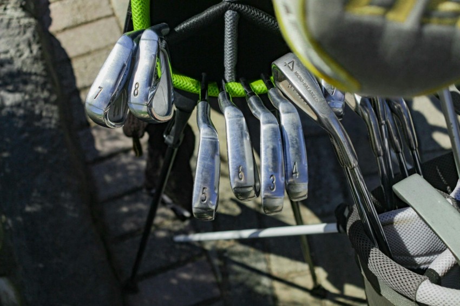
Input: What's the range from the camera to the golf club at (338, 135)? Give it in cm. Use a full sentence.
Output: The golf club at (338, 135) is at a depth of 89.3 centimetres.
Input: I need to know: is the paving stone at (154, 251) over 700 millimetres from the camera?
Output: yes
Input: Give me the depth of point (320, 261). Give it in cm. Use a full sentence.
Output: From the lens, point (320, 261) is about 154.8 centimetres away.
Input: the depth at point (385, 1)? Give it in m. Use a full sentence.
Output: From where the picture was taken, point (385, 1) is about 0.656 metres away.
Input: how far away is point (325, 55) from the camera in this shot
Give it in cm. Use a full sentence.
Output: From where the picture was taken, point (325, 55) is about 69.0 centimetres away.
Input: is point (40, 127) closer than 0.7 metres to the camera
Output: no
